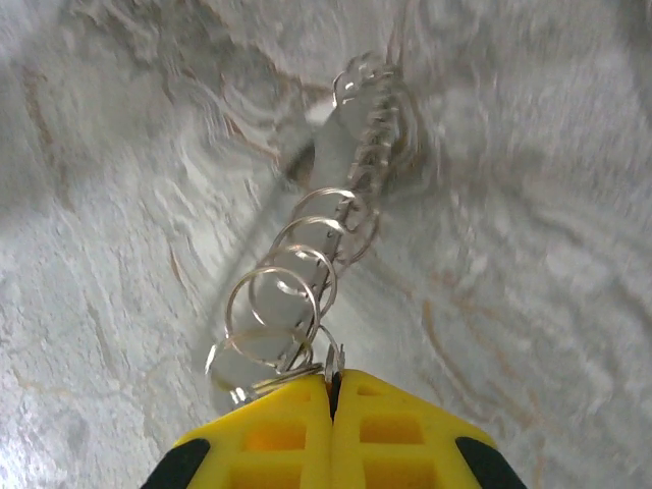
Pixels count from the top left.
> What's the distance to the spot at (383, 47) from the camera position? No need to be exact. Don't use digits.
Two hundred one millimetres.
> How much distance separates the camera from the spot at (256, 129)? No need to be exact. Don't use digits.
Two hundred thirteen millimetres.
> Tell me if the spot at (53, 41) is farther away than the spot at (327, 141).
Yes.
